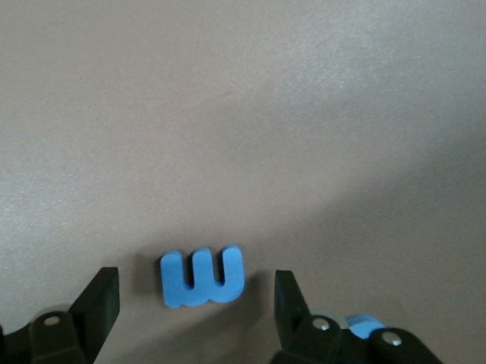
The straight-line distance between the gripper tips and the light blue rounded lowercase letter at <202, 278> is 11 mm.
